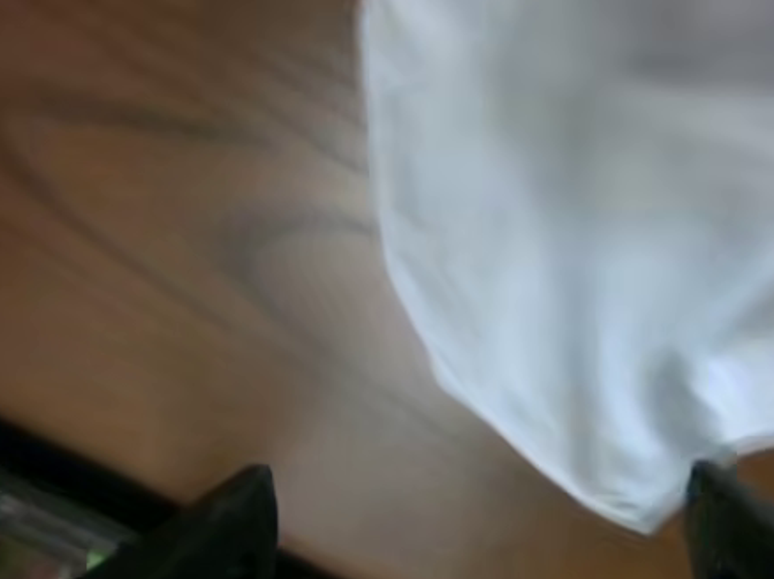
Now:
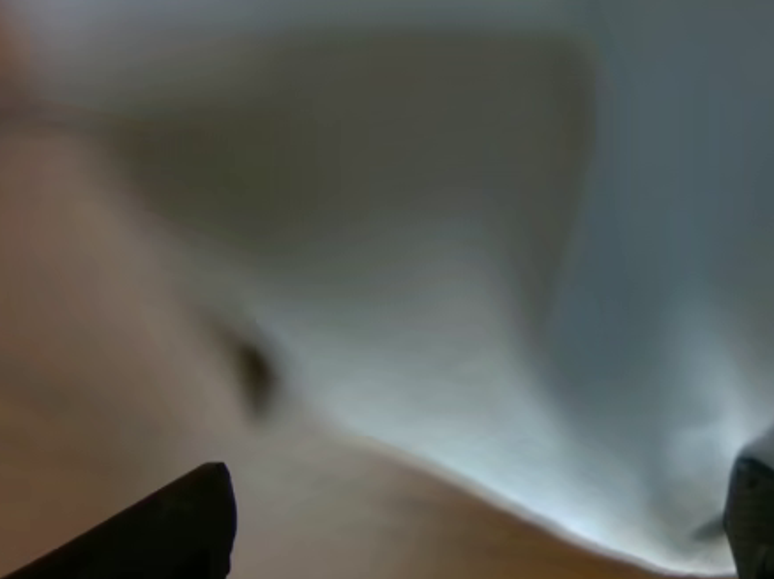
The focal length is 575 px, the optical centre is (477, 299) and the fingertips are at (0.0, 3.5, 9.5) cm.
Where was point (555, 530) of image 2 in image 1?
[558, 485]
